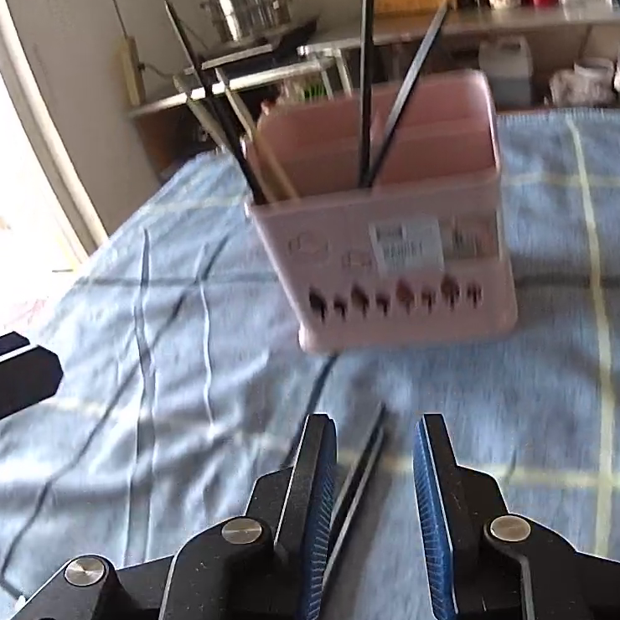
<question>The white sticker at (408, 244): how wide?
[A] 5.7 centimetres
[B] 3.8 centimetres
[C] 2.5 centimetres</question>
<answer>B</answer>
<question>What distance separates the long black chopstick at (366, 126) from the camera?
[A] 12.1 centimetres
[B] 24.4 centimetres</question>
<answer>B</answer>
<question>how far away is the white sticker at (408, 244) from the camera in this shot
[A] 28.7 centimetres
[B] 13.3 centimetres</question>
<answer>A</answer>
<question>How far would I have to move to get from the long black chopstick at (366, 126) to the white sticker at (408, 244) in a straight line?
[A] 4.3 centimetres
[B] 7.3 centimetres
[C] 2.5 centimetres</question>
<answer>B</answer>
